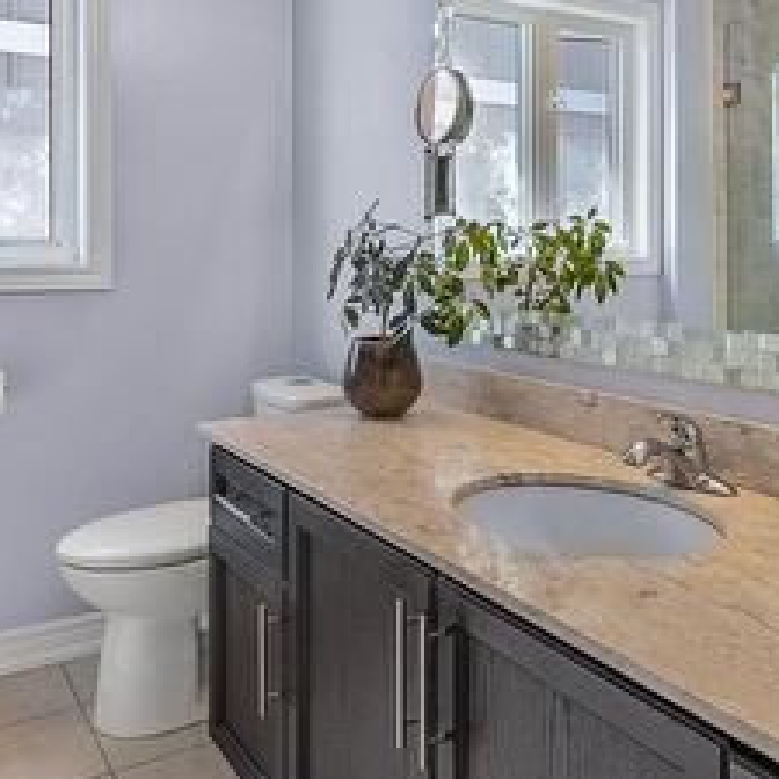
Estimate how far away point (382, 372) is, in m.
1.94
